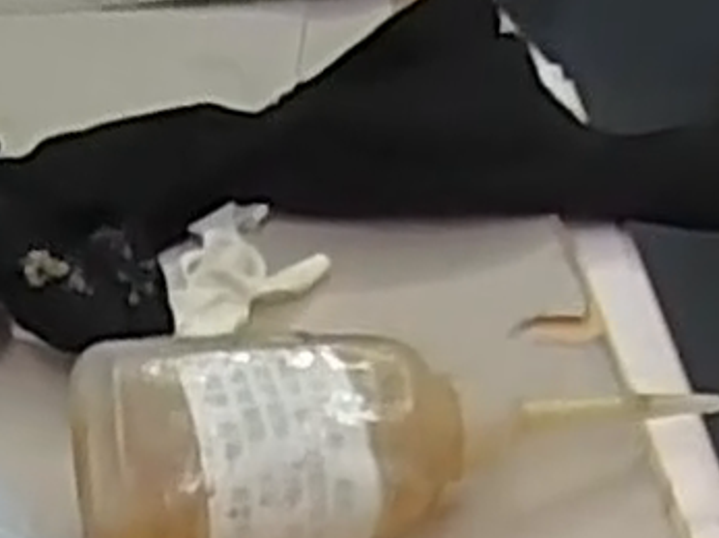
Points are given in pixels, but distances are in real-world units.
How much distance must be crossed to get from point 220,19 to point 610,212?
0.709ft

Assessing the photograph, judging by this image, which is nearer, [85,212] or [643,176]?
[85,212]

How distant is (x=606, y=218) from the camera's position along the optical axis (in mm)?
567

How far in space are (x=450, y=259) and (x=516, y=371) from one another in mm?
66

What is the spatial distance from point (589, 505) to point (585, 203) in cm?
16.0

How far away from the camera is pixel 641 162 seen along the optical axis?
1.890 feet

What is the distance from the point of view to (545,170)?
55.5 cm

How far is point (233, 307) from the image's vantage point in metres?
0.489

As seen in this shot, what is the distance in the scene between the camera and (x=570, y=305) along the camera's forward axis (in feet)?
1.673

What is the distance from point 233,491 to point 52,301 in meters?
0.119

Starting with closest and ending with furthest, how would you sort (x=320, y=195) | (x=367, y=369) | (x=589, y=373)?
(x=367, y=369), (x=589, y=373), (x=320, y=195)

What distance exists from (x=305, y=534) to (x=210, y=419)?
0.136ft

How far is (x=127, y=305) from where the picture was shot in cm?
46.0

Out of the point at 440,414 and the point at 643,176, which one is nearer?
the point at 440,414

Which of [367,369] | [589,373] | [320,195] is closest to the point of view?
[367,369]

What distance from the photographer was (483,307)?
0.510 metres

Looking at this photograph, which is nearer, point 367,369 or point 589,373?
point 367,369

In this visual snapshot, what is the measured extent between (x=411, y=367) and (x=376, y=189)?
144 millimetres

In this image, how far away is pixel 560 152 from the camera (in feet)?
1.841

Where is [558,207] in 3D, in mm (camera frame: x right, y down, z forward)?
(71, -22, 557)

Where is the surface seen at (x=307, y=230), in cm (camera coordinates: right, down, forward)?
(-1.9, -1.4, 55.3)

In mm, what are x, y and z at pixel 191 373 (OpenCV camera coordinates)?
(-43, 27, 377)

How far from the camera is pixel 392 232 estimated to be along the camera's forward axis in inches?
21.71
